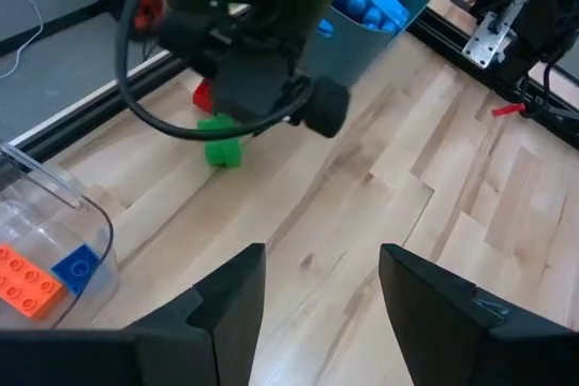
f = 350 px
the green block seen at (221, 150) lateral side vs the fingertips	left
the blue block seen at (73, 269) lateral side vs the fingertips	left
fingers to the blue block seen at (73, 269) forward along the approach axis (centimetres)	16.1
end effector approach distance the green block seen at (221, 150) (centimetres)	29.0
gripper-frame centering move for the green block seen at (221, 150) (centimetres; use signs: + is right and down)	(-9.2, 3.0)
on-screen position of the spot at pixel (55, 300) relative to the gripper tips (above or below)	below
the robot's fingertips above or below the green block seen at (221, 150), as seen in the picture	below
